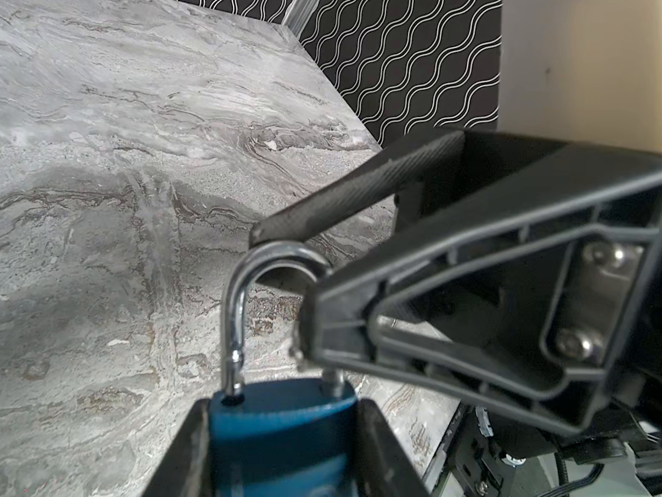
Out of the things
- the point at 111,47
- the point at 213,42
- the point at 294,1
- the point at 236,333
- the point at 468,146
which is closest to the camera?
the point at 236,333

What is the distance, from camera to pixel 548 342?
10.1cm

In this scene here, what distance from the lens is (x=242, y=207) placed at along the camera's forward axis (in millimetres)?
406

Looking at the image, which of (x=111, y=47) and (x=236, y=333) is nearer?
(x=236, y=333)

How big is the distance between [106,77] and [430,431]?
51.8 centimetres

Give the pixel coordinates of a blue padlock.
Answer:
(282, 461)

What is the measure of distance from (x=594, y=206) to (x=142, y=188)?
35.4cm

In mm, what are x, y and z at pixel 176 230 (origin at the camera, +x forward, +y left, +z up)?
(336, 155, 18)

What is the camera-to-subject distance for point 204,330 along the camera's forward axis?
30.5 cm

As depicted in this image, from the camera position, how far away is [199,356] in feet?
0.96

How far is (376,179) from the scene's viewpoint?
110 millimetres

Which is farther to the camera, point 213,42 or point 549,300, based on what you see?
point 213,42

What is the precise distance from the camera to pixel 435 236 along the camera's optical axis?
0.08 metres

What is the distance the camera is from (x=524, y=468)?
0.43 m

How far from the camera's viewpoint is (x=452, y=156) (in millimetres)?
125

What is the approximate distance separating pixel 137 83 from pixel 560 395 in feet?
1.57

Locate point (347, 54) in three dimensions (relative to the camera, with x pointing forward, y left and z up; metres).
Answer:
(0.773, -0.033, 0.405)

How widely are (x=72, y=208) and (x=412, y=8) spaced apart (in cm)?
67.2
